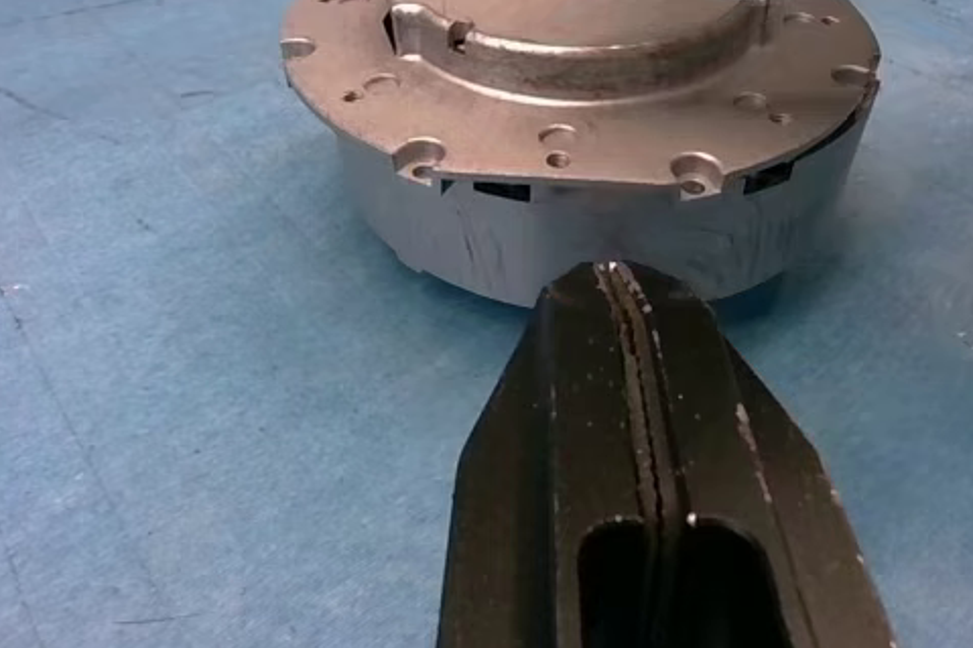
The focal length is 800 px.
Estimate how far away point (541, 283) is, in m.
0.12
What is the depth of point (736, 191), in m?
0.11
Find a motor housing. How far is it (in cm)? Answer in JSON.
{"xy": [602, 228], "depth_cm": 10.8}
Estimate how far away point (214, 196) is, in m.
0.15
